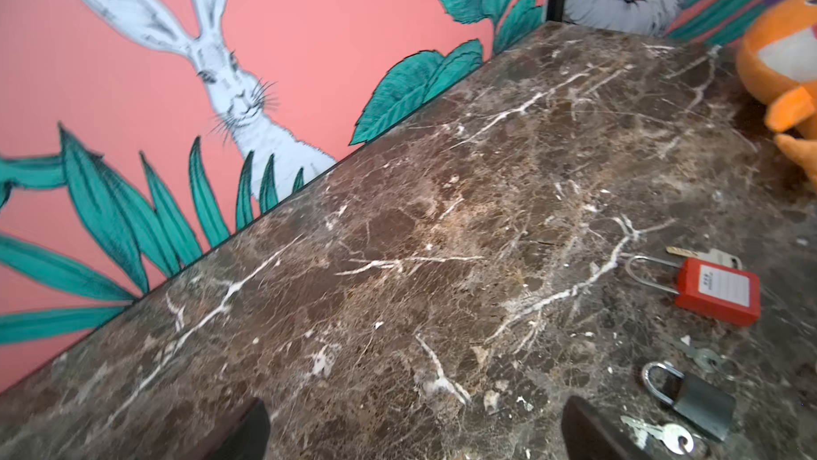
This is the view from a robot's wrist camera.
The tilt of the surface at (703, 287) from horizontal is 2°.
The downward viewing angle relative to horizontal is 48°.
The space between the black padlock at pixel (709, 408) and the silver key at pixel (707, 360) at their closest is 0.7 inches.
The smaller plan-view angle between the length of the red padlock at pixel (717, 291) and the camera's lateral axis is 27°.
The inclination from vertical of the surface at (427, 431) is 90°.
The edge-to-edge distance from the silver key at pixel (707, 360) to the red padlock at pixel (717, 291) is 1.0 inches.
